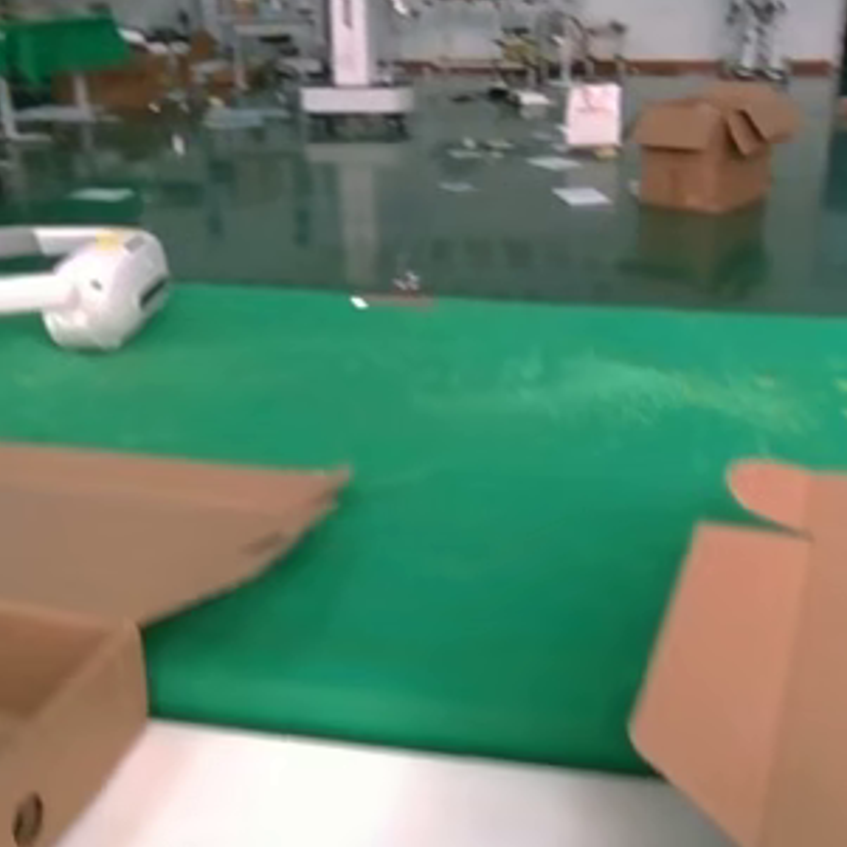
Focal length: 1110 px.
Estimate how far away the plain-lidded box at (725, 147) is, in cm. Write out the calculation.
Physical size ≈ 56.5 cm
Edges: (642, 147), (772, 147)
Size in the image = 772 − 642 = 130 px
Distance = focal length × physical size / size in the image = 1110 × 56.5 / 130 = 482.4 cm
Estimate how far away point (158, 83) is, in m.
6.914
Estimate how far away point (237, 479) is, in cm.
66.7
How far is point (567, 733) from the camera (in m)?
0.465
